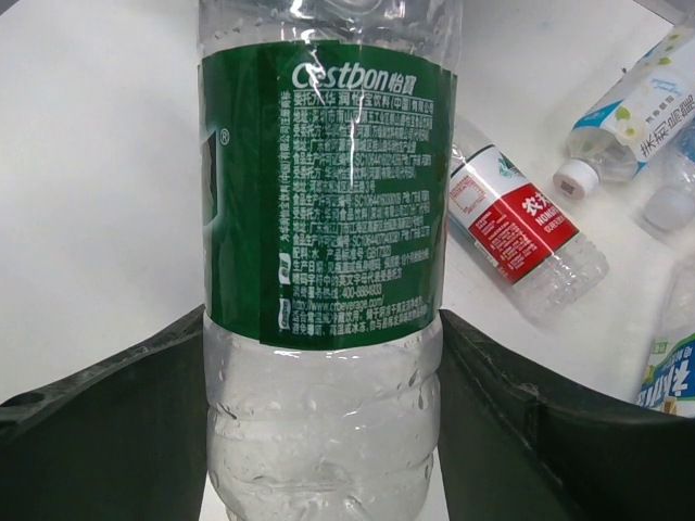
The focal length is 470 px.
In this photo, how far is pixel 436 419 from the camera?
113 millimetres

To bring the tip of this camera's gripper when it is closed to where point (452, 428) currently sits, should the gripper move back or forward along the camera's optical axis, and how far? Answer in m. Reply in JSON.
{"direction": "back", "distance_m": 0.036}

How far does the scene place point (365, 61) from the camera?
81 mm

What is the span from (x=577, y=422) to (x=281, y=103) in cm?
6.6

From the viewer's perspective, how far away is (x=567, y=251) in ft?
1.080

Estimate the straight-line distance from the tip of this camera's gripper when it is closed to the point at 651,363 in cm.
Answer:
31.0

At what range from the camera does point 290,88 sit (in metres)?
0.081

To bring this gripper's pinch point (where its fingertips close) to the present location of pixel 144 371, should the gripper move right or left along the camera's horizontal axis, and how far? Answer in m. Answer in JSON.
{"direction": "left", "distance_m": 0.031}

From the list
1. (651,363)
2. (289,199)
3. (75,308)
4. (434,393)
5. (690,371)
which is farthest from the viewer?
(75,308)

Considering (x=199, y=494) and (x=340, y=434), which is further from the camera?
(x=199, y=494)

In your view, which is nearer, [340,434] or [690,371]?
[340,434]

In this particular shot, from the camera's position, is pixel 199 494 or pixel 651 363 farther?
pixel 651 363

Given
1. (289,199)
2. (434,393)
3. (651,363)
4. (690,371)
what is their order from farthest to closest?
(651,363) > (690,371) > (434,393) > (289,199)

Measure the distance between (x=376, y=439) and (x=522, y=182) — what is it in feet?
0.961

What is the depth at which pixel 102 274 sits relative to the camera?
0.409 metres

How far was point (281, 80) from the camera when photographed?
0.081 metres

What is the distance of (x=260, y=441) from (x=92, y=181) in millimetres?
419

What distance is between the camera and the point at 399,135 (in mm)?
87

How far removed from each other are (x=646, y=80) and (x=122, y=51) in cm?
47.8

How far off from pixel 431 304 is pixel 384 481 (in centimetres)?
3.9

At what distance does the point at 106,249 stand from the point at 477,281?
1.068ft

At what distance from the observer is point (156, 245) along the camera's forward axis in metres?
0.412

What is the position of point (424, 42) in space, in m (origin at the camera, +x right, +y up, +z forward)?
(0.014, 0.040, 0.085)

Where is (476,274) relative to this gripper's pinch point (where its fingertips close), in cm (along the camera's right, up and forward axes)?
(11.3, 0.6, 24.1)

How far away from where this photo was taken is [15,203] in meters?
0.432

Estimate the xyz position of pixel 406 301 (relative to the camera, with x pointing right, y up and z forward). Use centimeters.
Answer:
(1.2, -0.8, 9.6)

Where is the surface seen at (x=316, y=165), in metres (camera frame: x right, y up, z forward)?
(-0.006, 0.017, 0.084)
